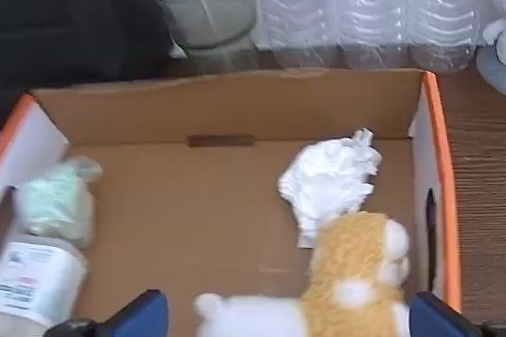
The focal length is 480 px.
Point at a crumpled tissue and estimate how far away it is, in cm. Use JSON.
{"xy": [331, 180], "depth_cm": 31.4}
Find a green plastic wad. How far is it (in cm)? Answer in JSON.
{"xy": [59, 199], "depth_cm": 31.2}
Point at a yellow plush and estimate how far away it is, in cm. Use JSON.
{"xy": [356, 288], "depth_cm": 23.7}
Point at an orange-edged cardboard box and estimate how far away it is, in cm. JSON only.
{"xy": [446, 173], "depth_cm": 25.3}
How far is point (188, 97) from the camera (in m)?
0.351
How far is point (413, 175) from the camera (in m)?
0.339
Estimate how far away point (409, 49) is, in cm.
39.0
